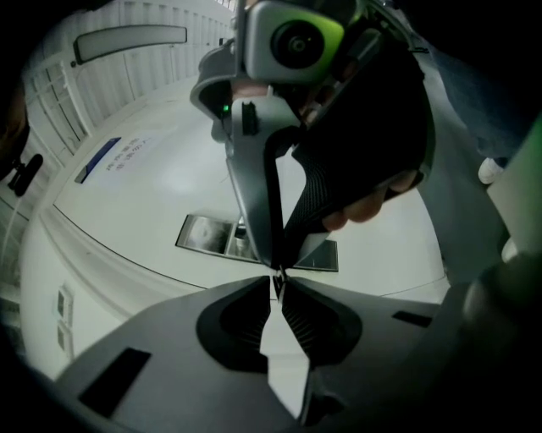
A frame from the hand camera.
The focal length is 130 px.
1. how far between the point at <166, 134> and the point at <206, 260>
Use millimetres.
515 millimetres
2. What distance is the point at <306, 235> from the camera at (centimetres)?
9.5 centimetres
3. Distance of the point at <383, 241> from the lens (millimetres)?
306 millimetres
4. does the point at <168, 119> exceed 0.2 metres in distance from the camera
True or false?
True
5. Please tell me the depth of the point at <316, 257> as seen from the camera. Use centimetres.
24.5 centimetres
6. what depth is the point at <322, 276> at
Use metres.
0.234 metres
